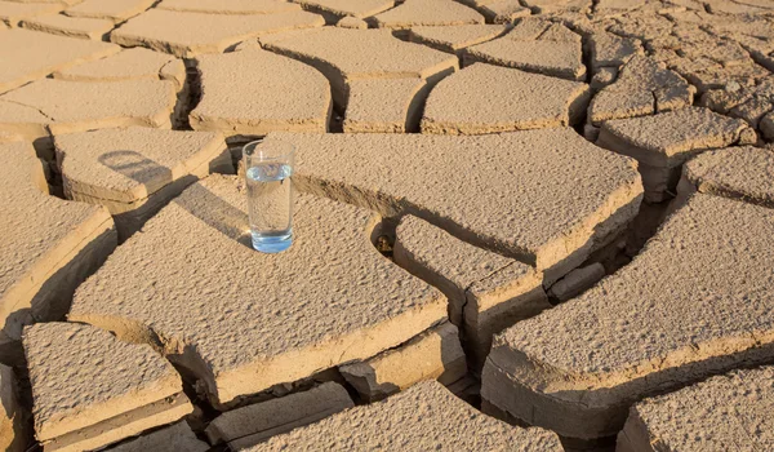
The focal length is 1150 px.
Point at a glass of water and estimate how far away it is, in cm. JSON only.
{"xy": [270, 194], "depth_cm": 131.2}
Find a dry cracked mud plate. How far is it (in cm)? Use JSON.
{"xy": [257, 291], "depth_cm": 127.9}
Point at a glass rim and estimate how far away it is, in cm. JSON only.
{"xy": [268, 141], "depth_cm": 157.0}
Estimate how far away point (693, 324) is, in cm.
120.5
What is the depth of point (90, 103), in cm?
174.0
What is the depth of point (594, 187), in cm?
144.1
